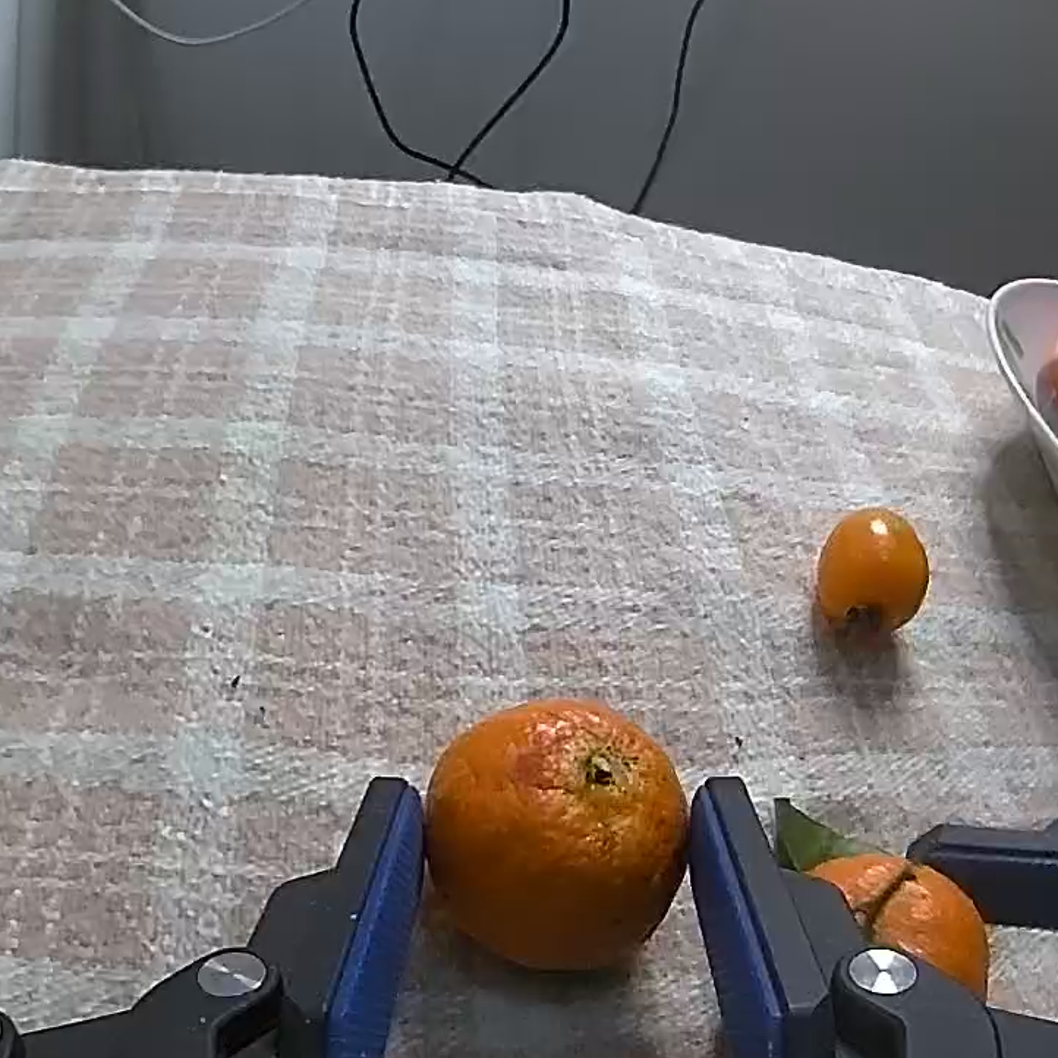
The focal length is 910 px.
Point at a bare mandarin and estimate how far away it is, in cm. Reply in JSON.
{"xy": [557, 837], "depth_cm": 11.0}
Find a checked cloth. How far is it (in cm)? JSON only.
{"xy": [19, 537], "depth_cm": 15.1}
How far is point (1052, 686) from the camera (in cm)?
19.0
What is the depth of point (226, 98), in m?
0.472
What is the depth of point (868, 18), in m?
0.477
